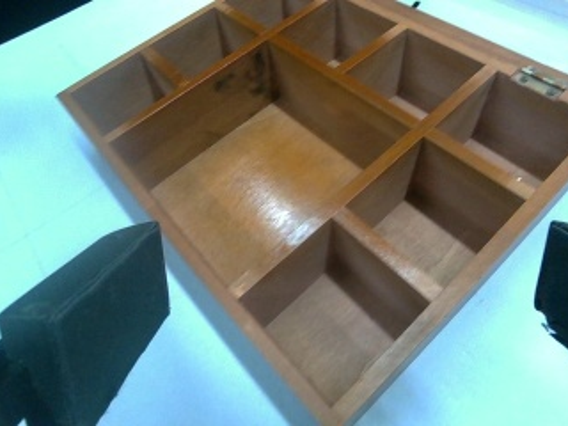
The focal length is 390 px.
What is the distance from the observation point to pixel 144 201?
0.20 meters

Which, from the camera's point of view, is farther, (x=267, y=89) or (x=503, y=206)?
(x=267, y=89)

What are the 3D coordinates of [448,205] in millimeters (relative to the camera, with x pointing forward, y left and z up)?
(205, -90, 4)

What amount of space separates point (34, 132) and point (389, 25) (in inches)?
11.16

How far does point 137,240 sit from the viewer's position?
8.1cm

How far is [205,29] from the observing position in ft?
0.95

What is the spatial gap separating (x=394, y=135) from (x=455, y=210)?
0.171 ft

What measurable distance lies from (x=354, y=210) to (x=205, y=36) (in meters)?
0.20

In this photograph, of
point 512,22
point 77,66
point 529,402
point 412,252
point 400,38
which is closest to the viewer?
point 529,402

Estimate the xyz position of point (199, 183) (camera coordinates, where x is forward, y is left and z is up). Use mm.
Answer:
(260, 55, 19)

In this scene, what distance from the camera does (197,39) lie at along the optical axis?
0.29 metres

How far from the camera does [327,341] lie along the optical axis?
192 millimetres

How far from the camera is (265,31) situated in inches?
10.04

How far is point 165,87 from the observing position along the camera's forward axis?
27.2 cm

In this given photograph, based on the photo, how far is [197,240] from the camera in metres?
0.24

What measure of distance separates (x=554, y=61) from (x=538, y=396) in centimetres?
23.2

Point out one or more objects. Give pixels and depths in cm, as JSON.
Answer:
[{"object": "box", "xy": [384, 164], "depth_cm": 18.1}]

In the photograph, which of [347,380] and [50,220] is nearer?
[347,380]
